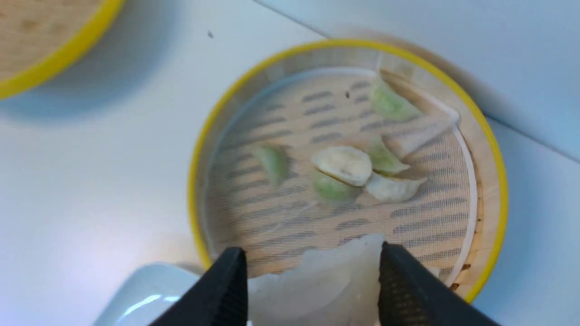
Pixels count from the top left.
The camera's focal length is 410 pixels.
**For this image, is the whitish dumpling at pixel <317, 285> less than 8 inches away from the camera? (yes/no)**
Yes.

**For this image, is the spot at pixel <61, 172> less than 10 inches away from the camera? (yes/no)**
No.

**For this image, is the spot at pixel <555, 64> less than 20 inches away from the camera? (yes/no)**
Yes.

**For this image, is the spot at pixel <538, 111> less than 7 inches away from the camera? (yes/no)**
No.

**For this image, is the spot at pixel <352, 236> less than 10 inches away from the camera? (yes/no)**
No.

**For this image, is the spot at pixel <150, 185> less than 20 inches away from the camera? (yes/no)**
Yes.

